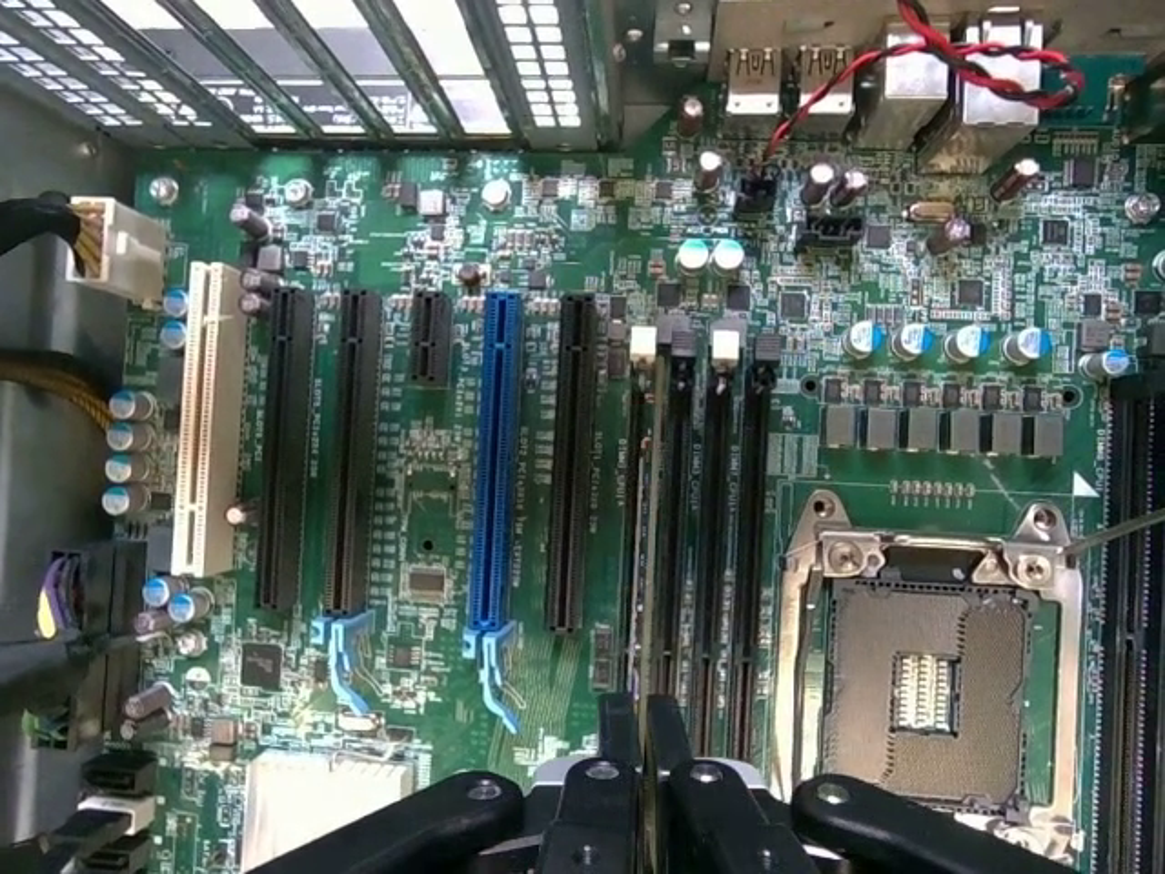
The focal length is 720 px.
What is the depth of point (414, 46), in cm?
15.6
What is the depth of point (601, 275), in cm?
20.0
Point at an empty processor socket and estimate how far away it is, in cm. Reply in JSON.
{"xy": [931, 685], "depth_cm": 18.7}
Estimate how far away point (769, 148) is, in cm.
16.8
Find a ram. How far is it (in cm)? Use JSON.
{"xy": [643, 547], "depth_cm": 19.4}
